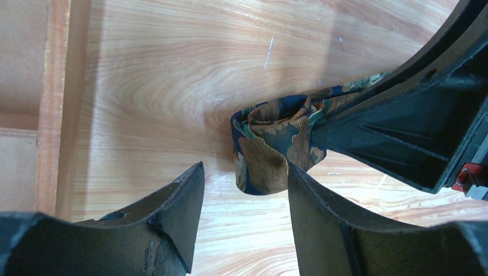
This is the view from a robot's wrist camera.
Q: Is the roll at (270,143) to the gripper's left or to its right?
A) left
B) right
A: B)
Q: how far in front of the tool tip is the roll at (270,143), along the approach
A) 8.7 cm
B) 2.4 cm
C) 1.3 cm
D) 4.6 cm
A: C)
